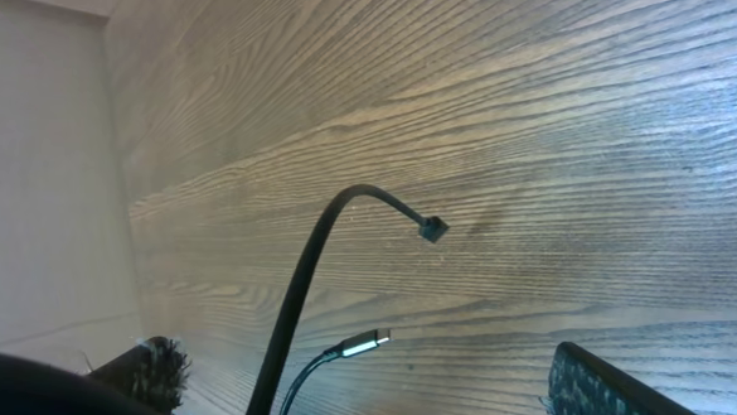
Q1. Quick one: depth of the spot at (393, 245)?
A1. 34.8 cm

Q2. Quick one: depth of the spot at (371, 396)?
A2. 38.7 cm

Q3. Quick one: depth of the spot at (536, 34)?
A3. 24.8 cm

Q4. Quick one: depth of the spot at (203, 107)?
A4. 57.2 cm

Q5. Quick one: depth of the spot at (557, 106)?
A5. 24.4 cm

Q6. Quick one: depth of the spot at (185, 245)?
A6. 66.5 cm

